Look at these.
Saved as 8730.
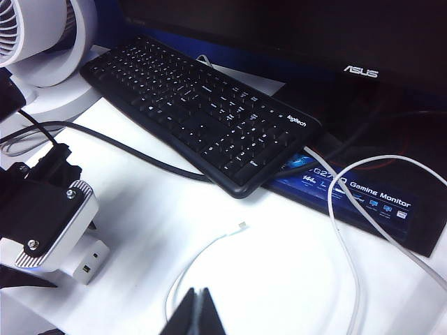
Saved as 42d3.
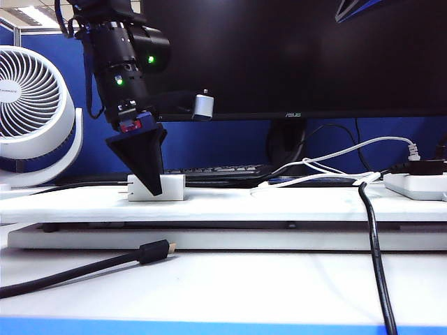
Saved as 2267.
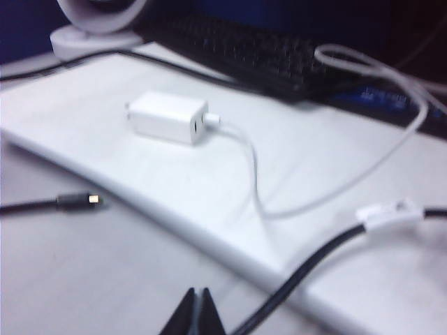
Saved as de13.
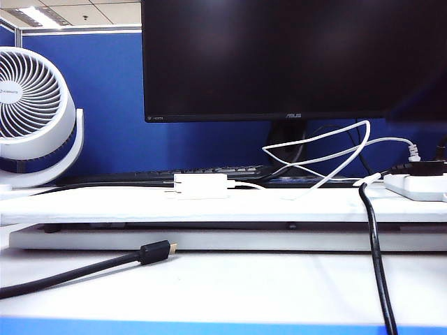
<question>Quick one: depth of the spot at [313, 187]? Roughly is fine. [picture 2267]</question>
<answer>269 mm.</answer>
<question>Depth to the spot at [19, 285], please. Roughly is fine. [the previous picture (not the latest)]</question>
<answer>255 mm.</answer>
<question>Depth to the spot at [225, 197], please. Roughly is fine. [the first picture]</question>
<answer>395 mm.</answer>
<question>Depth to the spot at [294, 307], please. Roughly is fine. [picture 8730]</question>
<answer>308 mm.</answer>
